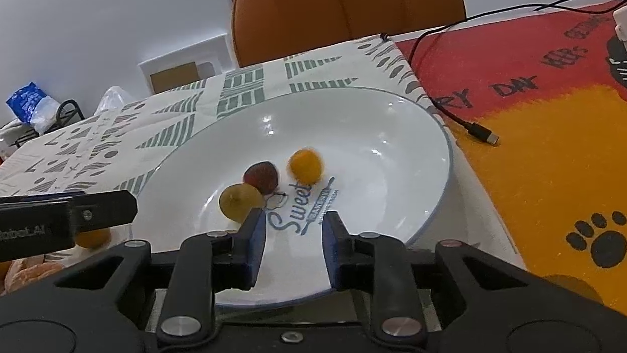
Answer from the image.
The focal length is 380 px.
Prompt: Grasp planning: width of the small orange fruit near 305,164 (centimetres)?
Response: 2.6 centimetres

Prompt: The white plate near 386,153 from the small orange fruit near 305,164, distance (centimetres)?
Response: 5.6 centimetres

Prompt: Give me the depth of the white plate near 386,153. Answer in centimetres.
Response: 25.3 centimetres

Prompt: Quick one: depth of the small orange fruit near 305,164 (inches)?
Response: 10.1 inches

